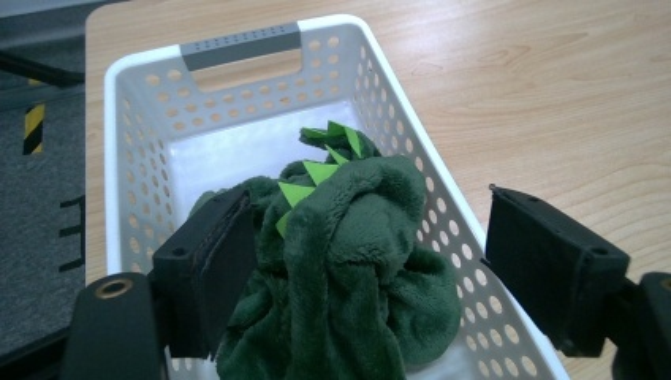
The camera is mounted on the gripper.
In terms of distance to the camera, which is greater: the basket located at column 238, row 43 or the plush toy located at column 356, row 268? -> basket
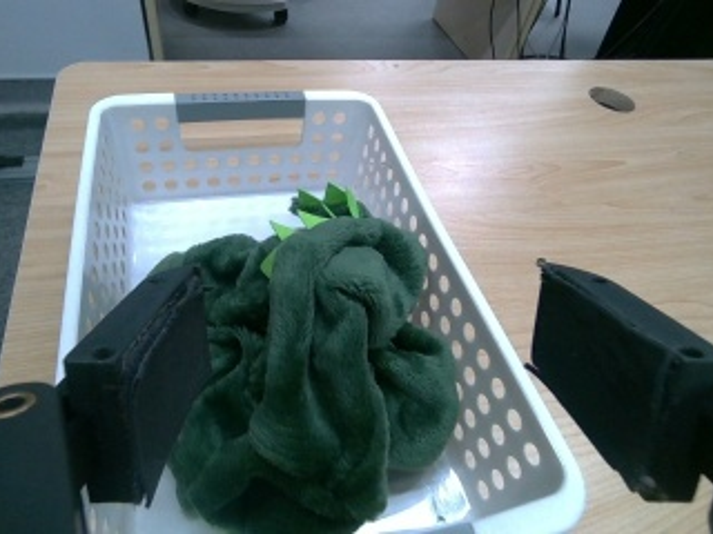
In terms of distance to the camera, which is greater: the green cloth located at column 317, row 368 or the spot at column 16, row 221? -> spot at column 16, row 221
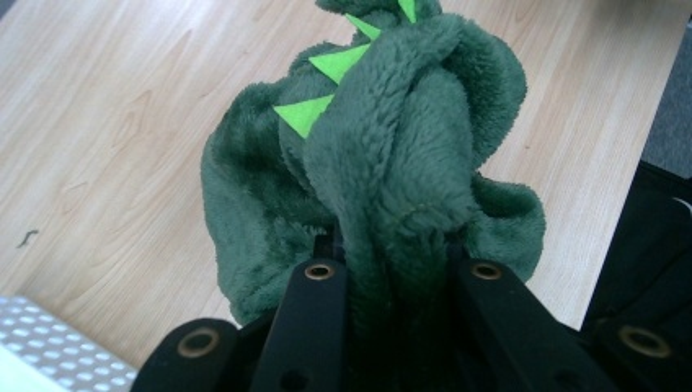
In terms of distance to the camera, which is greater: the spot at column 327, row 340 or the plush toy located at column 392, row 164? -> plush toy located at column 392, row 164
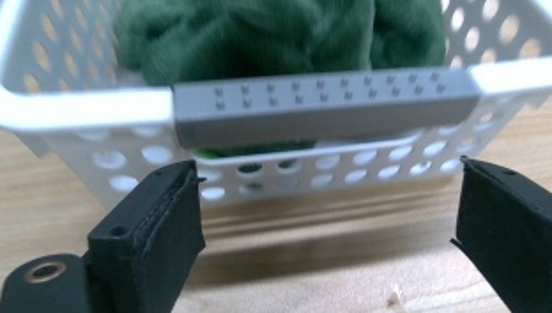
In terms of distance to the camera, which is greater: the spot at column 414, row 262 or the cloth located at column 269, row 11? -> spot at column 414, row 262
